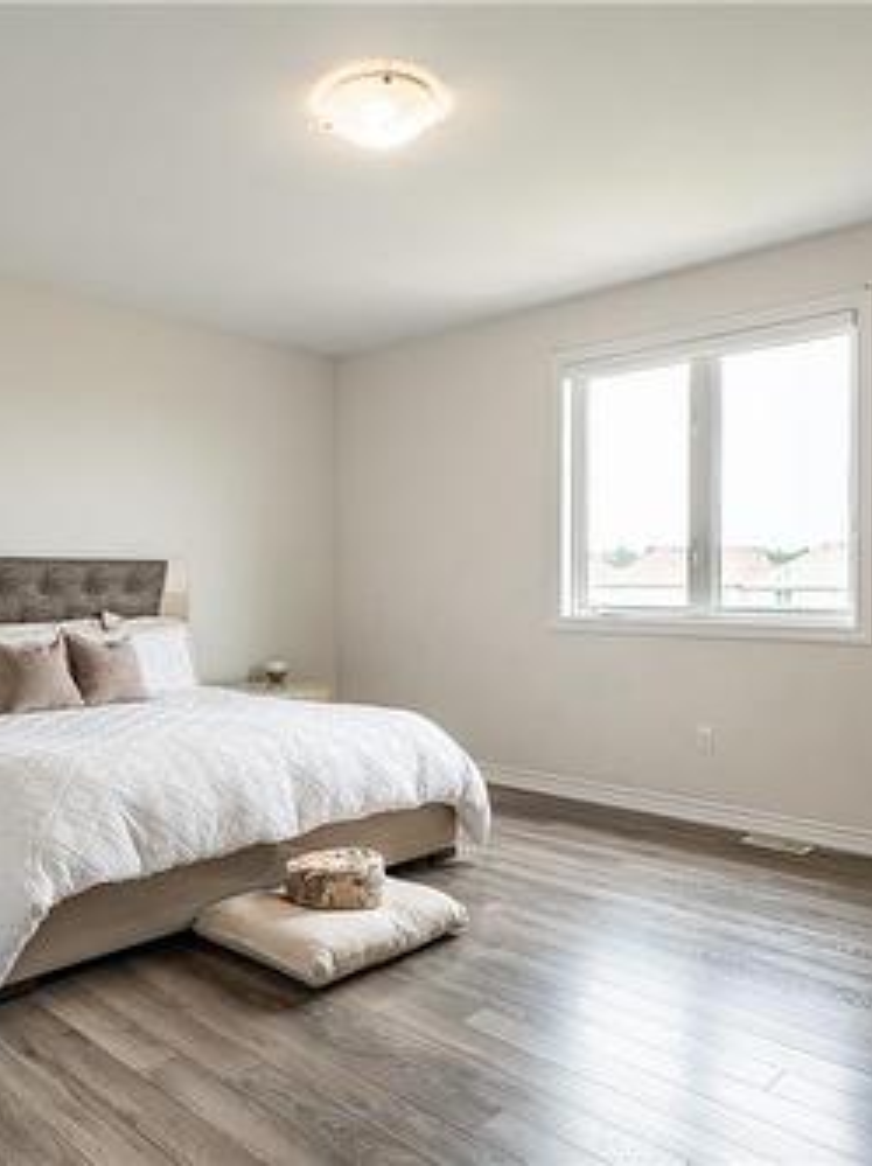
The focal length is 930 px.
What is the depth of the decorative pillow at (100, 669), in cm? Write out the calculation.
Edges: (63, 635), (148, 695)
Physical span ≈ 44.5 cm
Span in pixels = √((148 - 63)² + (695 - 635)²) = 104 px
Depth = focal length · physical span / span in pixels = 930 · 44.5 / 104 = 397.9 cm
